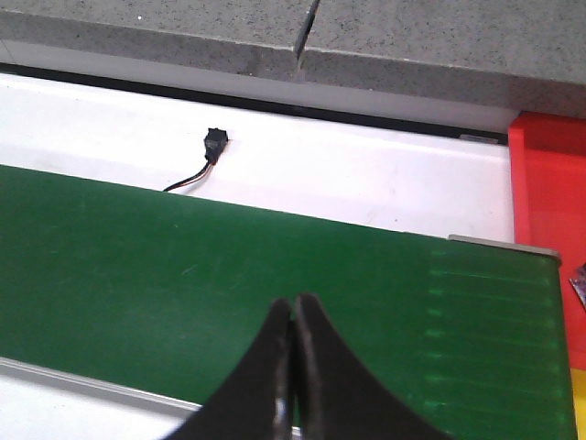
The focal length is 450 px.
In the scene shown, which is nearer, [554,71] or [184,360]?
[184,360]

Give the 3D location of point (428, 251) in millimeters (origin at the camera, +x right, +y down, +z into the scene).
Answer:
(94, 29, 319)

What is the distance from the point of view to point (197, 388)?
274 mm

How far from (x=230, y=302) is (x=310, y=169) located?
0.194 metres

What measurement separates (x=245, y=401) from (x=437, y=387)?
232 mm

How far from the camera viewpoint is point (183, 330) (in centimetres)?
29.5

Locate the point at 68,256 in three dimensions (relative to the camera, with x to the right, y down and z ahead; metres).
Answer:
(-0.166, 0.033, 0.329)

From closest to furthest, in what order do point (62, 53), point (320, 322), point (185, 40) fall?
1. point (320, 322)
2. point (185, 40)
3. point (62, 53)

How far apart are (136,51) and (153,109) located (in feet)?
0.212

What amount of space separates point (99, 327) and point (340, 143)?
29.1 centimetres

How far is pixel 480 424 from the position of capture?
256 mm

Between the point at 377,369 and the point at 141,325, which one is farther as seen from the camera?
the point at 141,325

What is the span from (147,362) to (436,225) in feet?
0.882

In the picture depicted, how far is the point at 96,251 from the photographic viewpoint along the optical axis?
13.00 inches

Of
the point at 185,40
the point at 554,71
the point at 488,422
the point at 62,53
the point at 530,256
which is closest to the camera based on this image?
the point at 488,422

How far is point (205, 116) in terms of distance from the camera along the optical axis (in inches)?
19.82

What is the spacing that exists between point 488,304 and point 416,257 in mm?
55

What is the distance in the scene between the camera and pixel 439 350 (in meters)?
0.281

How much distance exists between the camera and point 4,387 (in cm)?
33.9

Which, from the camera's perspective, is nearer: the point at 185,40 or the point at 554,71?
the point at 554,71

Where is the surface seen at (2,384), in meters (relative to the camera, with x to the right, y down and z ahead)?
(-0.221, 0.131, 0.340)

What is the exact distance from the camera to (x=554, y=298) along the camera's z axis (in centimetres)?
29.7

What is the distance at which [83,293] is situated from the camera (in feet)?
1.022
